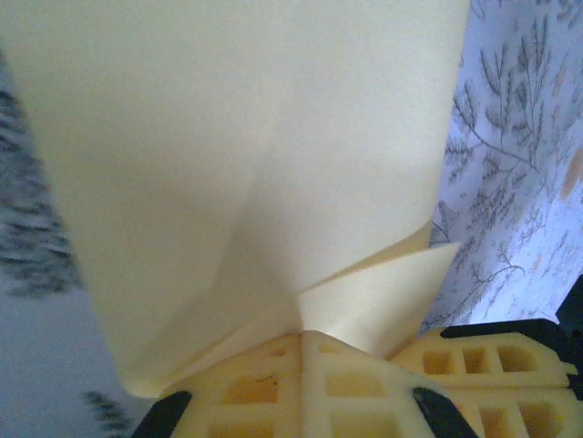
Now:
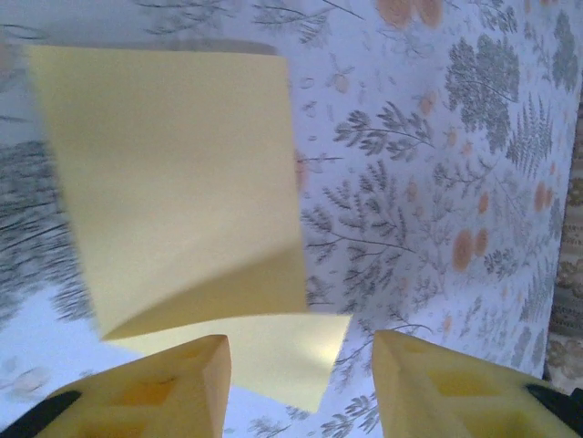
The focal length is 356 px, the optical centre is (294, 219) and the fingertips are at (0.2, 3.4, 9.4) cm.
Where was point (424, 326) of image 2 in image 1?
[520, 267]
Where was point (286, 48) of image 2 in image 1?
out of view
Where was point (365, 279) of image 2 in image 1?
[489, 207]
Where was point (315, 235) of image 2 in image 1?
[457, 135]
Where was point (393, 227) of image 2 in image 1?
[530, 133]
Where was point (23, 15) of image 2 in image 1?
out of view
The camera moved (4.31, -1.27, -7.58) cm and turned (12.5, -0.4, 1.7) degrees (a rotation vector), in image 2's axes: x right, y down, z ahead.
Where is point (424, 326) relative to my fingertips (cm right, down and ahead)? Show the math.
Same point in image 1: (520, 267)
Lens distortion: small
Without the rotation = (520, 267) rotated by (-12.5, 0.4, -1.7) degrees = (538, 343)
Disparity in x = 538 - 424 = 114 px
Pixels from centre = 538 - 294 = 244 px
Depth = (focal length × move right - pixels from centre × move ahead) / disparity = (356 × 4.31 - 244 × (-7.58)) / 114 = (1534.36 - (-1849.52)) / 114 = 3383.88 / 114 = 29.7 cm
Right of the camera = (x - centre x) × depth / focal length = (424 - 294) × 29.7 / 356 = 10.8 cm
Down from the camera = (y - centre y) × depth / focal length = (326 - 219) × 29.7 / 356 = 8.9 cm
Offset = (right, down, depth) - fingertips = (10.8, 8.9, 29.7) - (0.2, 3.4, 9.4) = (10.6, 5.5, 20.3) cm
Between the fingers? no
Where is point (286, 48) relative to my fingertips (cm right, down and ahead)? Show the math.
Same point in image 1: out of view, so can't triangulate
Depth ≈ 16.9 cm
Right of the camera = (x - centre x) × depth / focal length = (286 - 294) × 16.9 / 356 = -0.4 cm
Down from the camera = (y - centre y) × depth / focal length = (48 - 219) × 16.9 / 356 = -8.1 cm
Offset = (right, down, depth) - fingertips = (-0.4, -8.1, 16.9) - (0.2, 3.4, 9.4) = (-0.6, -11.5, 7.5) cm
Between the fingers? no
